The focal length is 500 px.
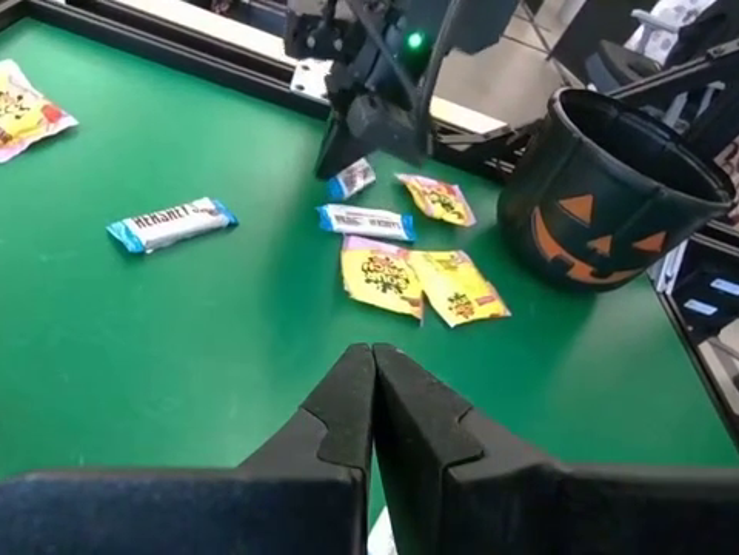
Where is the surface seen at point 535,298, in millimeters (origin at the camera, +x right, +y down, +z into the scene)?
(151, 19, 469)

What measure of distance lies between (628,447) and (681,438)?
0.203 feet

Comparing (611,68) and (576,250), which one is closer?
(576,250)

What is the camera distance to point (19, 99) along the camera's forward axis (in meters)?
0.371

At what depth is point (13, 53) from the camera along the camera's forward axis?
0.436 metres

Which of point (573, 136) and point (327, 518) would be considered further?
point (573, 136)

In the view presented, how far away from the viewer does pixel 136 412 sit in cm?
26.2

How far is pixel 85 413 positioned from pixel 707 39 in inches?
122.18

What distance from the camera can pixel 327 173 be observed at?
0.432m

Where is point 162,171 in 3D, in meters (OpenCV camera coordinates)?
(-0.172, -0.088, 0.402)

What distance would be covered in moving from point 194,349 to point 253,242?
4.33 inches

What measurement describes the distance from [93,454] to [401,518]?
0.730ft

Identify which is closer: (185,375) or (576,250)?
(185,375)

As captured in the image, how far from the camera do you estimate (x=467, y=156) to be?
1.916ft

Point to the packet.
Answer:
(351, 178)

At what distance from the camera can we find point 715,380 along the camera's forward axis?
48.5 cm

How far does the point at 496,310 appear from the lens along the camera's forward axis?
0.426 meters

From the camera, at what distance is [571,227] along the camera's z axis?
0.434 m
